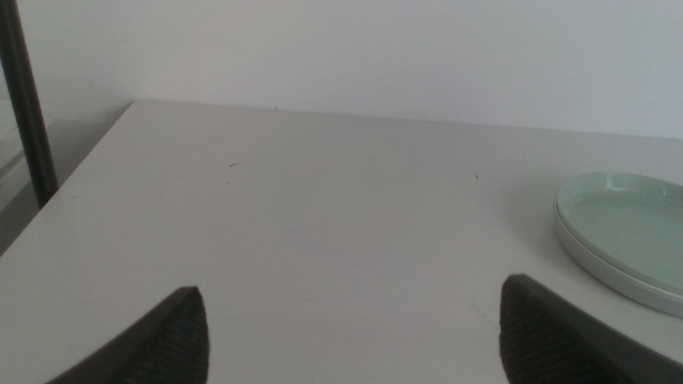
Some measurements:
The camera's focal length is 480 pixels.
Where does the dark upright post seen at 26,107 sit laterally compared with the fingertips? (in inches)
left by 11.0in
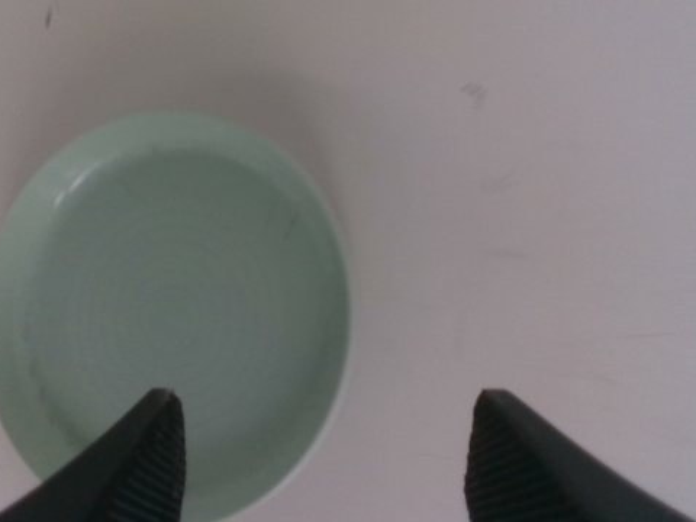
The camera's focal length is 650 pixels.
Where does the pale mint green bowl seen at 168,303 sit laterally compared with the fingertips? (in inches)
left by 2.6in
